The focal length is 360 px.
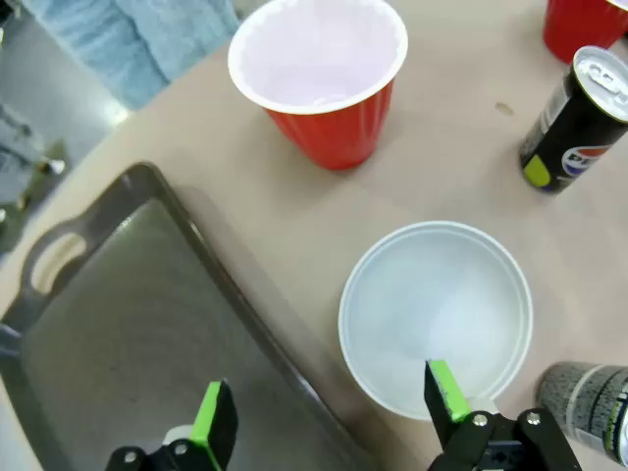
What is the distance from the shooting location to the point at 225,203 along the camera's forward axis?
27.4 centimetres

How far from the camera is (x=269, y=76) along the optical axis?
208mm

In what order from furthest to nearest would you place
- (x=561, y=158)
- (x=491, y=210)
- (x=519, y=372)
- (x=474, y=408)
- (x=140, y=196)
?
(x=140, y=196)
(x=491, y=210)
(x=519, y=372)
(x=561, y=158)
(x=474, y=408)

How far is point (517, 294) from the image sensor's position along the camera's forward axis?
0.632 feet

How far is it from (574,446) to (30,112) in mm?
2310

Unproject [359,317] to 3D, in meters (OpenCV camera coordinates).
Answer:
(0.028, 0.046, 0.212)

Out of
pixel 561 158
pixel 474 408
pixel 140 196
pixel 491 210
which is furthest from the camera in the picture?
pixel 140 196

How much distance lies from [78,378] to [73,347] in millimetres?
29

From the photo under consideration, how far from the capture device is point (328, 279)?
24.8 centimetres

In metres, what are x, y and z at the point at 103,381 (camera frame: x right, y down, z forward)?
(-0.181, 0.121, 0.253)

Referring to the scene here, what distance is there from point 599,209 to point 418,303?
17.5cm

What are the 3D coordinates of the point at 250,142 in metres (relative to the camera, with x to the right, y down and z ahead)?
(-0.052, -0.081, 0.282)

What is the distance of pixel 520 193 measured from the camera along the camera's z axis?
0.238 m

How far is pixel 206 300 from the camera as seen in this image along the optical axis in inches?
10.00

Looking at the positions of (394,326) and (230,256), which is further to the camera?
(230,256)

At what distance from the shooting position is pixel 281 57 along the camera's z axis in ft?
0.686

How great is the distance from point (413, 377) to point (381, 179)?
14.2 cm

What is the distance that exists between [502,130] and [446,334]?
16.7 centimetres

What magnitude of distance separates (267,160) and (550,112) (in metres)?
0.209

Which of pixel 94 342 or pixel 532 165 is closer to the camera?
pixel 532 165

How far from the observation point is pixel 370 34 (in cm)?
18.9

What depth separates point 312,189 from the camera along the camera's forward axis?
0.867ft

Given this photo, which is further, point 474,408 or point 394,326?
point 394,326
